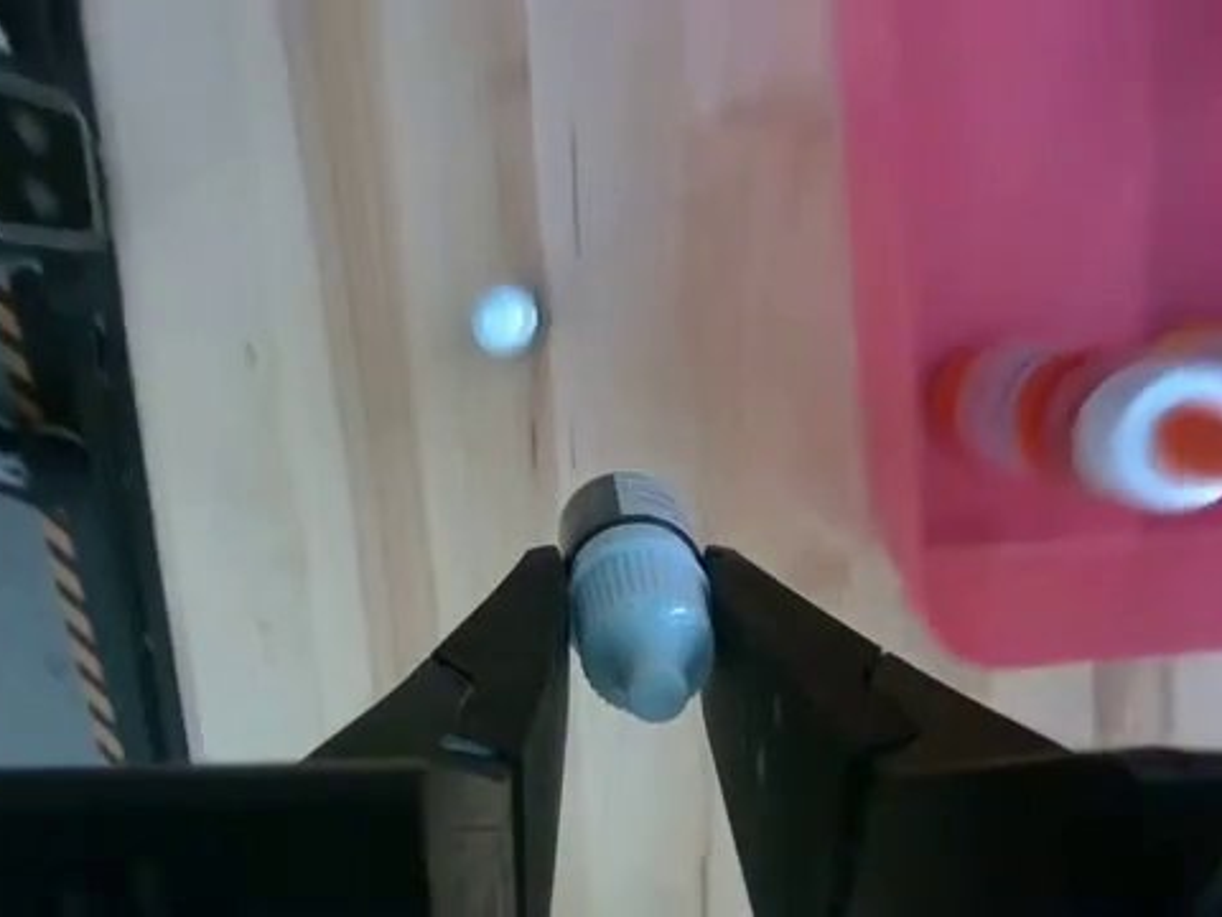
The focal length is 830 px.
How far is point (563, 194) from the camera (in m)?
0.250
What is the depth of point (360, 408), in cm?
26.6
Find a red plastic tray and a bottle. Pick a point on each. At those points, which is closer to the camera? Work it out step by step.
Red plastic tray: pixel (1118, 151), depth ~ 23.5 cm
Bottle: pixel (1141, 429), depth ~ 15.4 cm
Compare the depths: 15.4 < 23.5
Closer to the camera: bottle
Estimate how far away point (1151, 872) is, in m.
0.038
